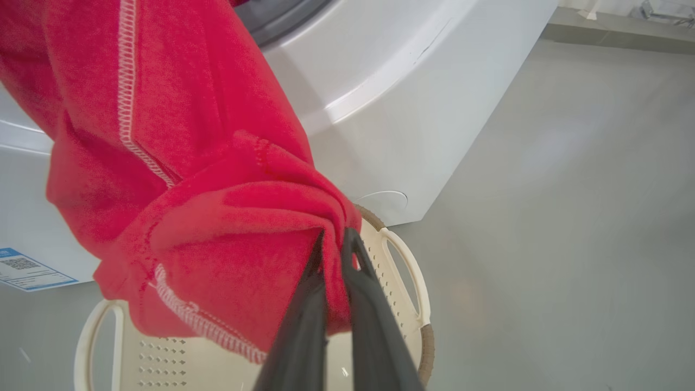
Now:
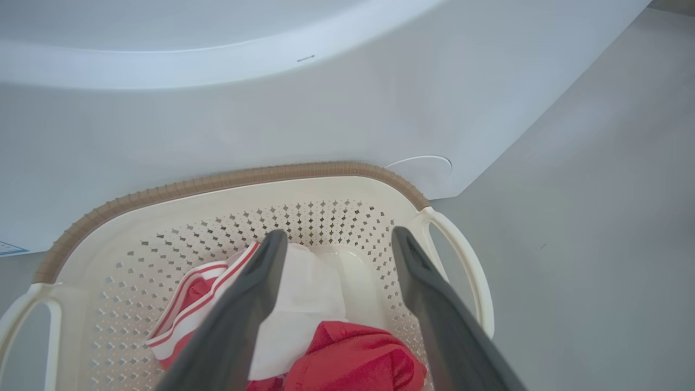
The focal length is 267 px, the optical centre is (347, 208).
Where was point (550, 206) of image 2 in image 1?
[504, 222]
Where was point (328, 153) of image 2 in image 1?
hidden
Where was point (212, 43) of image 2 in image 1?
hidden
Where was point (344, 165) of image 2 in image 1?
hidden
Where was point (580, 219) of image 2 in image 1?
[531, 232]
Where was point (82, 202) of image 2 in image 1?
hidden
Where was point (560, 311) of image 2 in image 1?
[515, 311]
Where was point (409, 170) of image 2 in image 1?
[370, 202]
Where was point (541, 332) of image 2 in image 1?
[498, 329]
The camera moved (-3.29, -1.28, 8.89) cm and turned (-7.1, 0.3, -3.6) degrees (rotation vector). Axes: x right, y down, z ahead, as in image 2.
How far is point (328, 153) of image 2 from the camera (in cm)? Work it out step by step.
In image 1: hidden, so can't triangulate
Depth by eye ≈ 22.5 cm
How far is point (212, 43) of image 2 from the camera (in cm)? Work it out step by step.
In image 1: hidden, so can't triangulate
Depth by eye ≈ 14.0 cm
